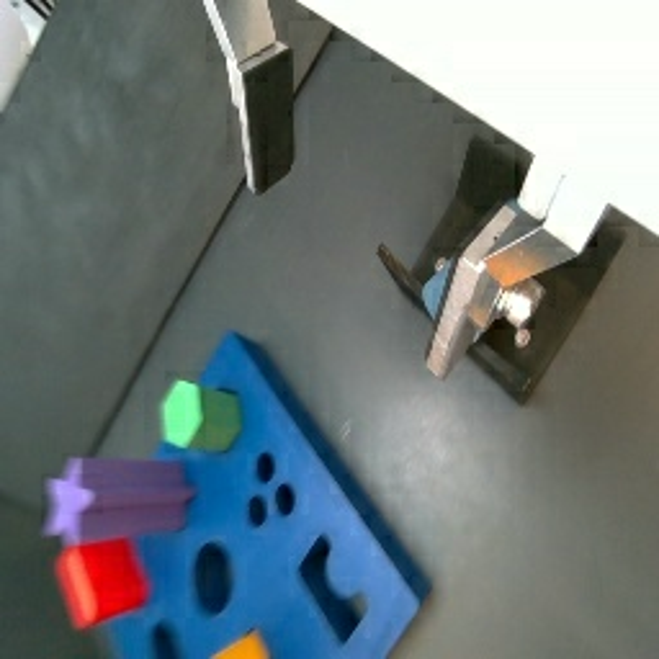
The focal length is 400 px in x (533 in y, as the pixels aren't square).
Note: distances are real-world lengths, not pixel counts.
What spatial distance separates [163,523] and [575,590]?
1.007 feet

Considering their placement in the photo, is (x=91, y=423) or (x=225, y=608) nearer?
(x=225, y=608)

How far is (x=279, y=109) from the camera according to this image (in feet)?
0.433

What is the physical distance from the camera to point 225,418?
32.8cm

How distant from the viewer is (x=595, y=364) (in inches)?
11.28

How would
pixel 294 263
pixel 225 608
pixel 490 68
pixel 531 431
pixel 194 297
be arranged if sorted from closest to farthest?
pixel 490 68, pixel 531 431, pixel 225 608, pixel 294 263, pixel 194 297

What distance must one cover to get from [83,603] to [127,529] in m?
0.070

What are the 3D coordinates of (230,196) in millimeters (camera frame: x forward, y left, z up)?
(453, 103, 115)

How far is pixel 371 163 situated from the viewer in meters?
0.392

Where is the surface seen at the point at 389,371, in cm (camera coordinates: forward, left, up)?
(34.9, -5.9, -2.6)

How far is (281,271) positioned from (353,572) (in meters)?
0.227

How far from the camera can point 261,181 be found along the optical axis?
0.137 metres

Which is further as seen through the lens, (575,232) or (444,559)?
(444,559)

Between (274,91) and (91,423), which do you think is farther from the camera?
(91,423)

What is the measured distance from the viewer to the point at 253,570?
1.039ft

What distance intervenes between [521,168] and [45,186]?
1.452 feet

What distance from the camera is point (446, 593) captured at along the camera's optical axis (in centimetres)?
30.1

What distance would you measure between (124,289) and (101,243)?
43 millimetres

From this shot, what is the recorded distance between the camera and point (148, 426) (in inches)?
17.91

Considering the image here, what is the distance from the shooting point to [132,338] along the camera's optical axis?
0.463 m

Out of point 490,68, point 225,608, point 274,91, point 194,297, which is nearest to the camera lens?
point 490,68

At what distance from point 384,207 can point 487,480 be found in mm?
199

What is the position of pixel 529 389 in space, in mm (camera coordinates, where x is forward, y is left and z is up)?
(290, -150, -31)
